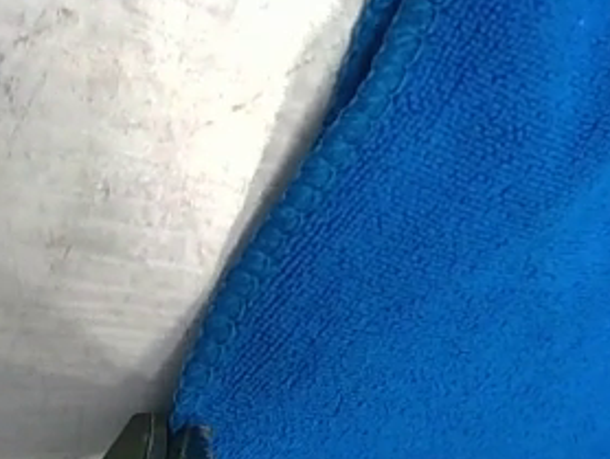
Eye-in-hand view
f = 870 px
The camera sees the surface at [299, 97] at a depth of 131 mm.
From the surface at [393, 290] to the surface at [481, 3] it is 50 mm.
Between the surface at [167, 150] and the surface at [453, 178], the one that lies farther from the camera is the surface at [453, 178].
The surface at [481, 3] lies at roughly 136 mm from the camera.
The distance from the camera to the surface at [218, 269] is 139 mm.
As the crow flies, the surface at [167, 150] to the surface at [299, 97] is 21 mm.
